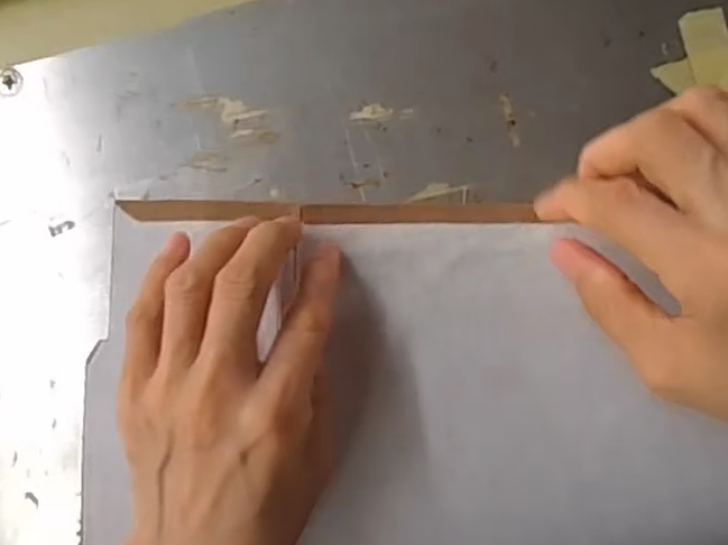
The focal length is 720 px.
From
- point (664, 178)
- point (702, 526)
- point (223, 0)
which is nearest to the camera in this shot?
point (664, 178)

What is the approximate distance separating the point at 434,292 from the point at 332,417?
0.220 feet

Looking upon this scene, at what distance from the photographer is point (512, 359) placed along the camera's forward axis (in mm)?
297

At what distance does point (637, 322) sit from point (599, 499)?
89 millimetres

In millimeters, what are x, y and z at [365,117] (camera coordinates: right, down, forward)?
(1, -65, 315)

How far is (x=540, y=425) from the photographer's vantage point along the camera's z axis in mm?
294

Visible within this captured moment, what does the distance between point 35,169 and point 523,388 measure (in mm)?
233

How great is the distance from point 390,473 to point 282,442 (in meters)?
0.06

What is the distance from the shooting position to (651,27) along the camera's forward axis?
1.000 ft

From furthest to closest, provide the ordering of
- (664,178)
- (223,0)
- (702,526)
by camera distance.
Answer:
(223,0), (702,526), (664,178)

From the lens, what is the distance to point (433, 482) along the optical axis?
29.3cm

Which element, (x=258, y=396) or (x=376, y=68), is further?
(x=376, y=68)

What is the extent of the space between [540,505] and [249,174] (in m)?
0.19

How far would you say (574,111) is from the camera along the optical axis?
30.5 centimetres

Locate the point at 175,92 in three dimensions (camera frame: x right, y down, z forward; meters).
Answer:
(-0.082, -0.078, 0.327)

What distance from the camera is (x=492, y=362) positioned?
29.8 cm

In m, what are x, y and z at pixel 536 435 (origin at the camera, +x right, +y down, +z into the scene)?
(0.072, 0.068, 0.294)

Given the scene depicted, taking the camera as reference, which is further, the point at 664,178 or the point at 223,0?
the point at 223,0

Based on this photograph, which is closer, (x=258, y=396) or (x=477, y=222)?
(x=258, y=396)

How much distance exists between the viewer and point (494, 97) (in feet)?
1.02

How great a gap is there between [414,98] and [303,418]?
0.474 feet

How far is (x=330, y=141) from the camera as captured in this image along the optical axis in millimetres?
315

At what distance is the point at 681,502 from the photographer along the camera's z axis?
0.29 m
